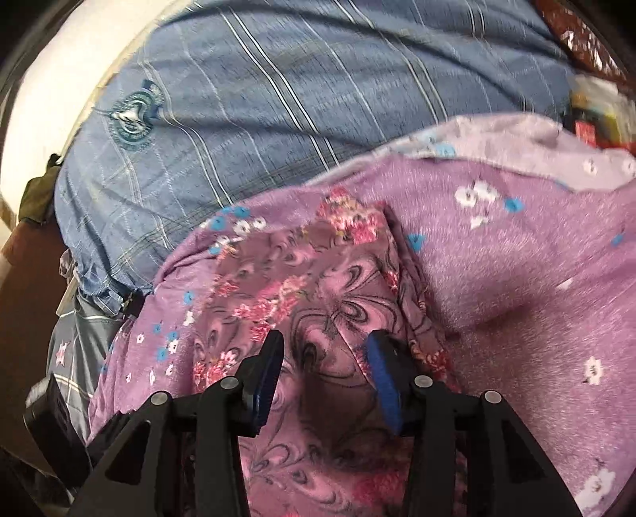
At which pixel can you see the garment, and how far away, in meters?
[318,294], 0.136 meters

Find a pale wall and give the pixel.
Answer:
[39,87]

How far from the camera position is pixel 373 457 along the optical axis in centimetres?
7.9

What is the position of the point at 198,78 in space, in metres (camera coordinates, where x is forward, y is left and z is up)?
(0.214, 0.162, 0.254)

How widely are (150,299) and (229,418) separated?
44.4cm

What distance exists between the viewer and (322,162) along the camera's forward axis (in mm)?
271

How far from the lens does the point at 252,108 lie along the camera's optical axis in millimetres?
234

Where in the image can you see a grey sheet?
(76,343)

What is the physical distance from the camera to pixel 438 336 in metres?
0.107

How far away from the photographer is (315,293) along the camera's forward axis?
13.9cm

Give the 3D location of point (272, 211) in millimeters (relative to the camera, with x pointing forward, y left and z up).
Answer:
(287, 61, 73)

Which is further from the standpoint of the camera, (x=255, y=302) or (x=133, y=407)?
(x=133, y=407)

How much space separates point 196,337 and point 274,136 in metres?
0.236

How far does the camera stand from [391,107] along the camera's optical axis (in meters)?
0.218

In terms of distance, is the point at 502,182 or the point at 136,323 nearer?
the point at 502,182

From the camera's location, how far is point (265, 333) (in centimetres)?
15.5

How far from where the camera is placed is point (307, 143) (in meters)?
0.258

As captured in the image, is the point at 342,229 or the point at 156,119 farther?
the point at 156,119

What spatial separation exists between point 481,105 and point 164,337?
51.2 centimetres

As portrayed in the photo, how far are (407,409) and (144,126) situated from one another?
0.443 metres
